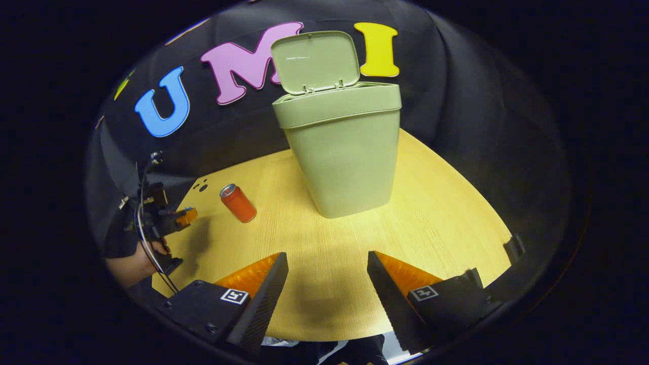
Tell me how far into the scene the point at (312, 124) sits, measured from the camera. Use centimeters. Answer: 21.2 centimeters
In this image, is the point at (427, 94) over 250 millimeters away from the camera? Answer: yes
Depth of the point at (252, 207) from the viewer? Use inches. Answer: 17.0 inches
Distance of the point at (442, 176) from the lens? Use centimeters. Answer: 39.8 centimeters
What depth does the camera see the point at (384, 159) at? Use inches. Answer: 10.9 inches
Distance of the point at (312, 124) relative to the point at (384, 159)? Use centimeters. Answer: 14.8 centimeters
